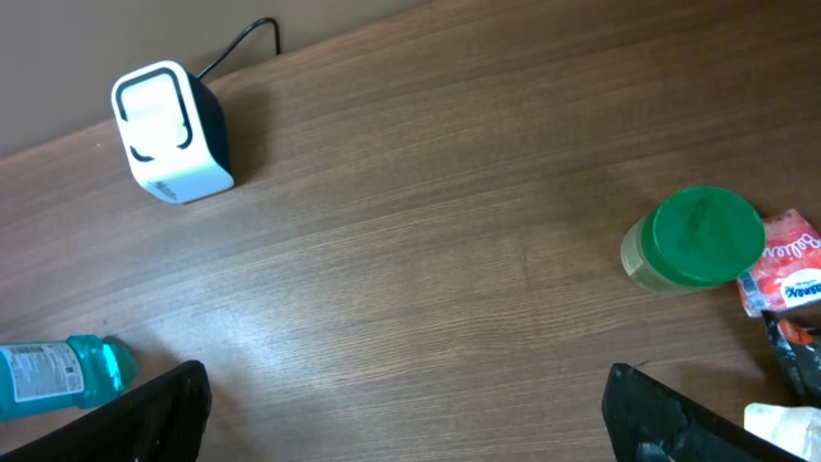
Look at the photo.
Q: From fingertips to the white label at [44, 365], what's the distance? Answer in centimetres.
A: 43.1 centimetres
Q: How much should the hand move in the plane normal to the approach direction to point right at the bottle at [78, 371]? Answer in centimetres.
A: 31.4 centimetres to the left; 21.4 centimetres down
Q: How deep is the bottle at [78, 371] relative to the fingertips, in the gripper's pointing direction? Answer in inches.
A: 8.9 inches
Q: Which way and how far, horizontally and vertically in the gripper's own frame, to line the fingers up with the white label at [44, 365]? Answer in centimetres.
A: 32.5 centimetres to the left; 19.1 centimetres down
